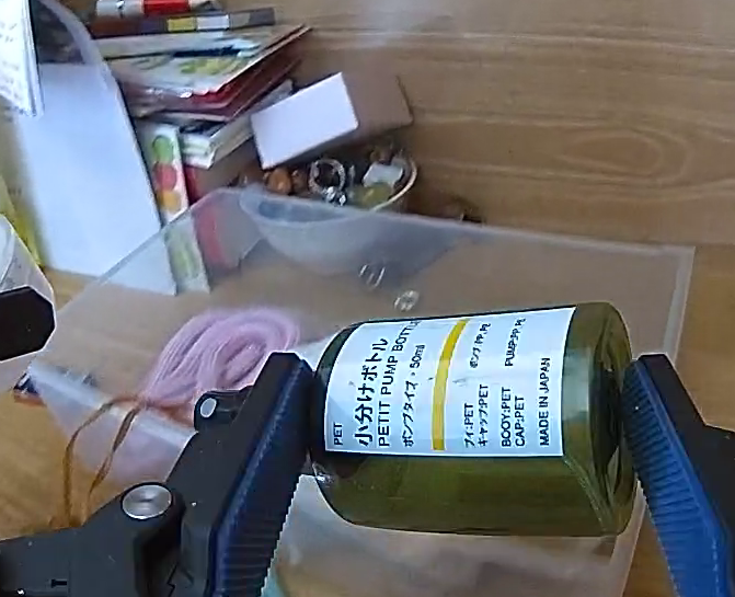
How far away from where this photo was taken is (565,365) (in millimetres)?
95

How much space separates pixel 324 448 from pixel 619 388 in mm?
50

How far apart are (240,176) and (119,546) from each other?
0.359 metres

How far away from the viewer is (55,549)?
75 millimetres

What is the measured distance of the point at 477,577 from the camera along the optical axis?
184 millimetres

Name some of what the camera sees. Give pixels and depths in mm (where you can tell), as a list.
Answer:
- dark green pump bottle (475,424): 97 mm
- pink rope (218,342)

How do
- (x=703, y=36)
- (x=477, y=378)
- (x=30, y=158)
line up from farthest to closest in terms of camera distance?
(x=30, y=158) → (x=703, y=36) → (x=477, y=378)

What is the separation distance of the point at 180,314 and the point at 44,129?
0.166 metres

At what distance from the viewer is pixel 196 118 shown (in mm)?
371

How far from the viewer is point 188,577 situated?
0.227ft

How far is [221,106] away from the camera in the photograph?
0.369 metres

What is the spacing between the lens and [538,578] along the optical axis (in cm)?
16.7

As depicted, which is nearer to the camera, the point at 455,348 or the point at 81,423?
the point at 455,348

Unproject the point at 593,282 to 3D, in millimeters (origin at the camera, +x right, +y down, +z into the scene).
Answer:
(100, -6, 291)

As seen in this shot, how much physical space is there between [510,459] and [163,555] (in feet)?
0.164

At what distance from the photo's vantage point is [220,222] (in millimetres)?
380

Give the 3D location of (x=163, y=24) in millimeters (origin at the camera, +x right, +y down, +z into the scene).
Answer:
(-139, -174, 407)

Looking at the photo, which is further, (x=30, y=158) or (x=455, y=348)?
(x=30, y=158)
